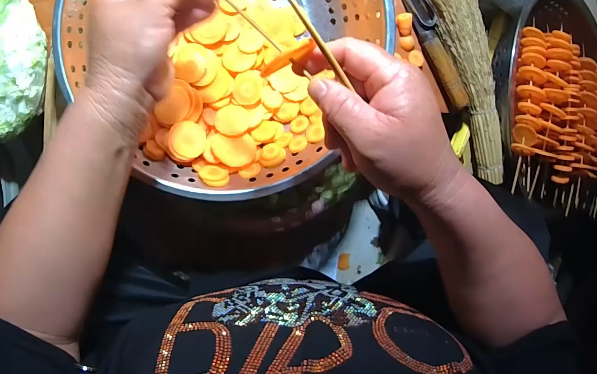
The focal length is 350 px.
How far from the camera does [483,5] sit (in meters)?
0.48

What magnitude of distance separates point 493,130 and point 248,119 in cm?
32.9

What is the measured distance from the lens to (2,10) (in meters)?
0.26

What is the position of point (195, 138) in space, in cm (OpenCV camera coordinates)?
(-10.6, -5.0, 34.5)

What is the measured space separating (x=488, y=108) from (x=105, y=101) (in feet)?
1.44

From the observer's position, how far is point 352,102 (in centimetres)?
20.7

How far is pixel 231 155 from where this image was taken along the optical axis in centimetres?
35.2

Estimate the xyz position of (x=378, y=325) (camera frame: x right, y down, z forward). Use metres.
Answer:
(0.062, 0.103, 0.240)

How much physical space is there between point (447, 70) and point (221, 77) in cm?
28.2

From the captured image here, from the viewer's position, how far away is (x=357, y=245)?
0.78m

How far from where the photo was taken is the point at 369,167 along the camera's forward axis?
0.21 m

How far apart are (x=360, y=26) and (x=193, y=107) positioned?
0.20m

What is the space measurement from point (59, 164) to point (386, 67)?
215 millimetres

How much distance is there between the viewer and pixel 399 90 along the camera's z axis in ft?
0.64

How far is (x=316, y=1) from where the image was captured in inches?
14.21

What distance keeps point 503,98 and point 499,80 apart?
0.085ft

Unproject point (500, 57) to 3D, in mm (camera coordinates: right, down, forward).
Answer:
(298, -164, 409)

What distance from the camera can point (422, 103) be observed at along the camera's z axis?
192mm
